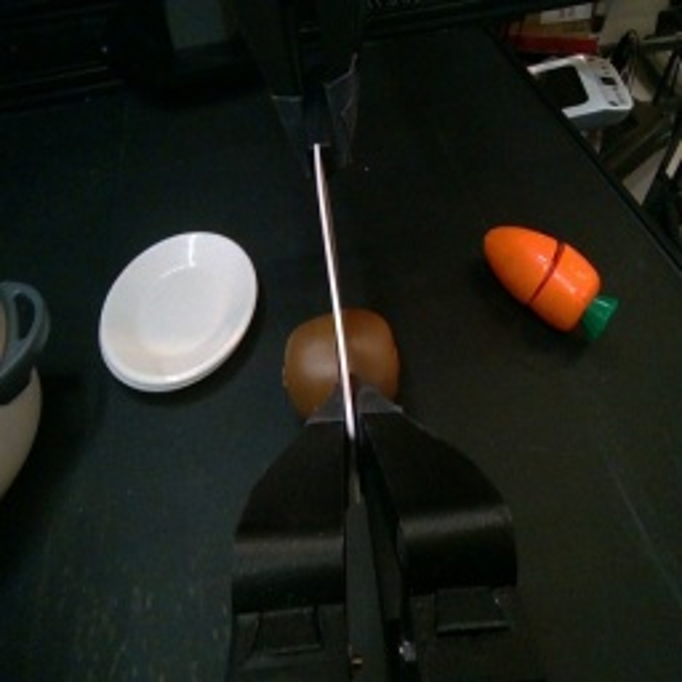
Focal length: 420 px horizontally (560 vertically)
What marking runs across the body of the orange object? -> A dark line or gap runs across it, splitting it into two sections.
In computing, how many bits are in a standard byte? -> Eight bits
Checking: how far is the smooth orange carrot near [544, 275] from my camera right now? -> The smooth orange carrot near [544, 275] lies at roughly 24.1 cm from the camera.
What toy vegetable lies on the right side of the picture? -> A toy carrot
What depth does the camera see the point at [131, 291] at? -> Relative to the camera, the point at [131, 291] sits at a depth of 28.3 cm.
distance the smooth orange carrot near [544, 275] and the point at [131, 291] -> The smooth orange carrot near [544, 275] and the point at [131, 291] are 26.4 cm apart.
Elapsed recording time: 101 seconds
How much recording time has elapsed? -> The elapsed recording time is 101 seconds.
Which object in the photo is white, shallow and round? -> It is a small white plate or dish.
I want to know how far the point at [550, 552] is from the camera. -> The point at [550, 552] has a depth from the camera of 20.0 cm.
